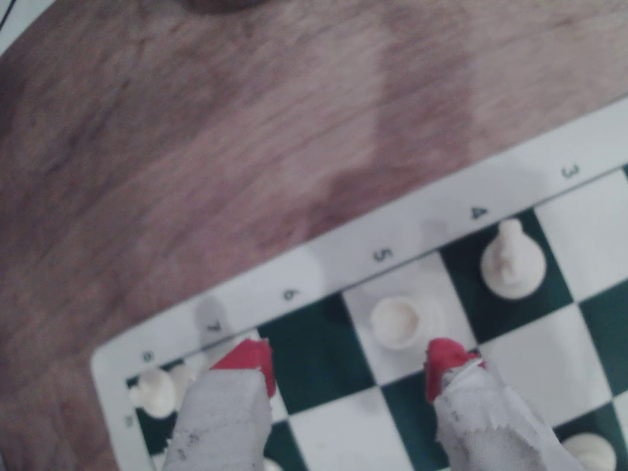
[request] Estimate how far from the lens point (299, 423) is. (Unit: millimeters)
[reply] approximately 193 mm
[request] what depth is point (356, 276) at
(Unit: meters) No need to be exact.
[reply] approximately 0.20 m
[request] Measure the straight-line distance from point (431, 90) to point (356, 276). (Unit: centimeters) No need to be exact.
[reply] approximately 8 cm
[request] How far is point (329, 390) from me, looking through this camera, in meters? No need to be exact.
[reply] approximately 0.19 m
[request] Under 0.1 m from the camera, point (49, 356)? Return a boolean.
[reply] false
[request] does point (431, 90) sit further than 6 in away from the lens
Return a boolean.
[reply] true
